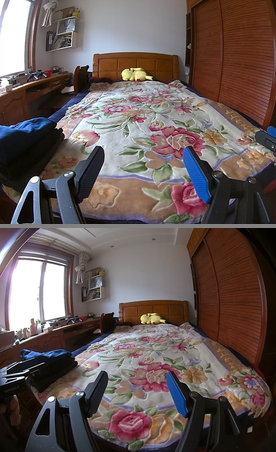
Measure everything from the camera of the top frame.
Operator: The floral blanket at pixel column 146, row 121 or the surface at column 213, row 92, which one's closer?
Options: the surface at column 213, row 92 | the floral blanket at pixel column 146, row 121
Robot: the floral blanket at pixel column 146, row 121
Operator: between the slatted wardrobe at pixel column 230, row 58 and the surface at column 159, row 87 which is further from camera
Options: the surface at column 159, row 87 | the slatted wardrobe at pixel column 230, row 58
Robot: the surface at column 159, row 87
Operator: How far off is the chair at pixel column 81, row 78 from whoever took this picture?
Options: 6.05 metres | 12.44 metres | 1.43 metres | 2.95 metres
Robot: 1.43 metres
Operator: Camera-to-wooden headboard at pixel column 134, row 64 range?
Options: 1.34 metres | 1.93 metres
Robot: 1.93 metres
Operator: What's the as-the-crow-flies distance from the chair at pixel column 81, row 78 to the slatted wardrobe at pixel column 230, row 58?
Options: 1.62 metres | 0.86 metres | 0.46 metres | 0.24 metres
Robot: 1.62 metres
